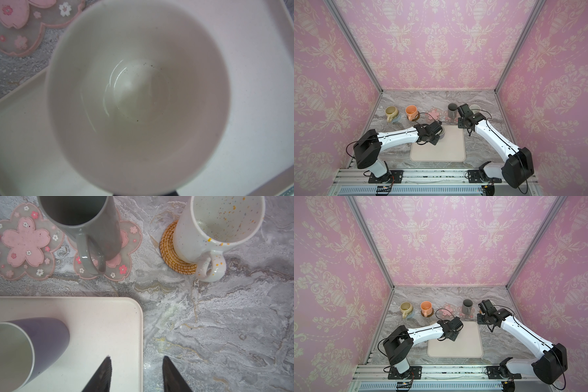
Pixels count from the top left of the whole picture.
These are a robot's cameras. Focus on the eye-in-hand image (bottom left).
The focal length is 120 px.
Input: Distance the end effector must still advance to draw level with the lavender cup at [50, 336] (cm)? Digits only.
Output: 7.7
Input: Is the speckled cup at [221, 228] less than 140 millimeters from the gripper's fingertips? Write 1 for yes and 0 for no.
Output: 0
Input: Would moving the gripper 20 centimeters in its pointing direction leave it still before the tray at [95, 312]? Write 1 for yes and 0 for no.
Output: 0
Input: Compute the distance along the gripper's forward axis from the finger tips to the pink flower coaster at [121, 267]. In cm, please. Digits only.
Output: 17.6
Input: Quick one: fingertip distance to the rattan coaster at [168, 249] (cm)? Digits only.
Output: 20.8
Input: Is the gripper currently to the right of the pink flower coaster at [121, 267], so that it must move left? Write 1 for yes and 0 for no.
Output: 1
